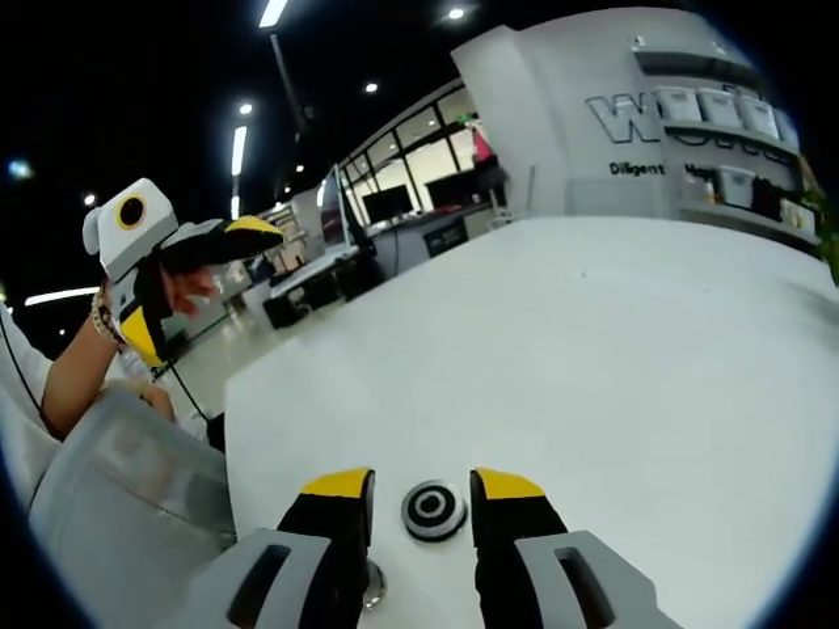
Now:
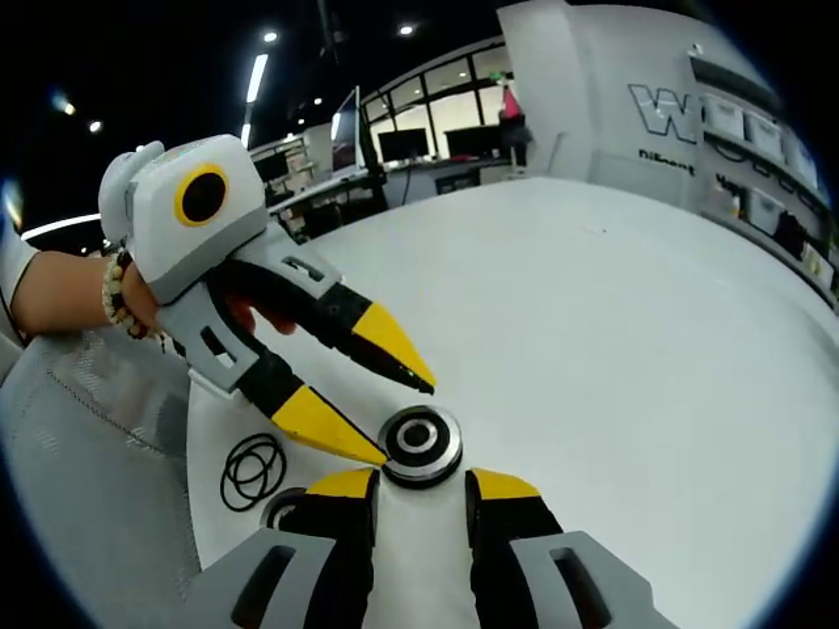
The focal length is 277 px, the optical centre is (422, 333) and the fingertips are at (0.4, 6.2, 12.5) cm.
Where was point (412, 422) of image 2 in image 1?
[425, 494]
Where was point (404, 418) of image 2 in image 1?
[419, 492]
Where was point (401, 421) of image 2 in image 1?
[417, 494]
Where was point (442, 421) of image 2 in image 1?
[449, 492]
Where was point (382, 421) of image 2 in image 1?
[403, 496]
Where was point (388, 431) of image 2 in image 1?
[408, 503]
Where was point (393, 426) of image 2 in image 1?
[412, 499]
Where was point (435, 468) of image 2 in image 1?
[446, 526]
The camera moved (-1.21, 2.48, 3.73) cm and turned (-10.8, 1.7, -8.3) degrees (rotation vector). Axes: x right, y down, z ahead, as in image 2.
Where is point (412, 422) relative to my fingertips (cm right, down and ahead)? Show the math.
Same point in image 1: (425, 494)
Lens distortion: too large to triangulate
Depth ≈ 13.3 cm
Right of the camera = (x - centre x) · depth / focal length = (412 - 422) · 13.3 / 277 = -0.5 cm
Down from the camera = (y - centre y) · depth / focal length = (422 - 333) · 13.3 / 277 = 4.3 cm
Offset = (right, down, depth) - fingertips = (-0.5, 4.3, 13.3) - (0.4, 6.2, 12.5) = (-0.9, -1.9, 0.8) cm
Between the fingers? maybe
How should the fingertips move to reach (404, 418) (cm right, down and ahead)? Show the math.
Same point in image 1: (419, 492)
Lens distortion: too large to triangulate
Depth ≈ 13.6 cm
Right of the camera = (x - centre x) · depth / focal length = (404 - 422) · 13.6 / 277 = -0.9 cm
Down from the camera = (y - centre y) · depth / focal length = (418 - 333) · 13.6 / 277 = 4.2 cm
Offset = (right, down, depth) - fingertips = (-0.9, 4.2, 13.6) - (0.4, 6.2, 12.5) = (-1.3, -2.0, 1.1) cm
Between the fingers? no
